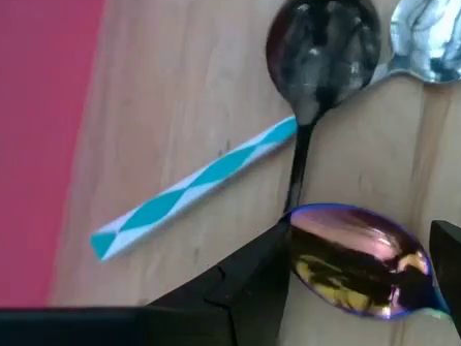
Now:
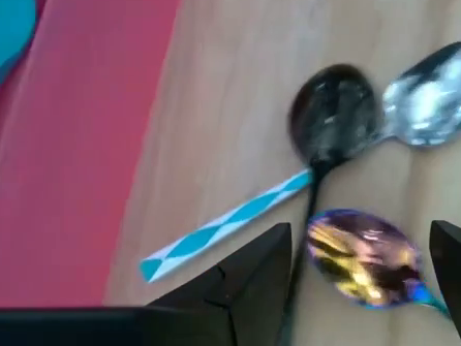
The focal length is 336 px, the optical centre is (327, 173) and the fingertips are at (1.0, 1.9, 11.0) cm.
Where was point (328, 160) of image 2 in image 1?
[315, 106]
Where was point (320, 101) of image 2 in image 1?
[303, 28]
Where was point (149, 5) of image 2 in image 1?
out of view
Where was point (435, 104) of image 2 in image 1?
[458, 23]
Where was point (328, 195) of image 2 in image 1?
[318, 148]
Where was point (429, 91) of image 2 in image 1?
[450, 4]
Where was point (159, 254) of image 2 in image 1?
[112, 226]
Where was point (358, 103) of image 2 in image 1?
[352, 30]
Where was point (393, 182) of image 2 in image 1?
[400, 130]
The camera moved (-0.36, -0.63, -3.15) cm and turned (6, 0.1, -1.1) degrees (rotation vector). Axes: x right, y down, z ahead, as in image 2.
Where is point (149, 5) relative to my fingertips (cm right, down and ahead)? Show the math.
Match in image 1: out of view, so can't triangulate
Estimated depth: about 17.9 cm
Right of the camera: about -9.6 cm
Down from the camera: about -9.1 cm
Offset = (right, down, depth) - fingertips = (-9.6, -9.1, 17.9) - (1.0, 1.9, 11.0) = (-10.6, -11.0, 6.9) cm
Between the fingers? no
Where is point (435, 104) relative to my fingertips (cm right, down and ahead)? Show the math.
Match in image 1: (458, 23)
Lens distortion: small
With the camera's turn undone = (458, 23) rotated by (-6, -0.1, 1.1) degrees = (455, 66)
Parallax in y = 66 - 104 = -38 px
Pixels from centre = 66 - 173 = -107 px
Depth = (focal length * move down - pixels from centre * move ahead) / parallax = (336 * (-0.63) - (-107) * (-3.15)) / (-38) = (-211.68 - 337.05) / (-38) = -548.73 / (-38) = 14.4 cm
Right of the camera = (x - centre x) * depth / focal length = (435 - 327) * 14.4 / 336 = 4.6 cm
Down from the camera = (y - centre y) * depth / focal length = (104 - 173) * 14.4 / 336 = -3.0 cm
Offset = (right, down, depth) - fingertips = (4.6, -3.0, 14.4) - (1.0, 1.9, 11.0) = (3.6, -4.9, 3.4) cm
Between the fingers? no
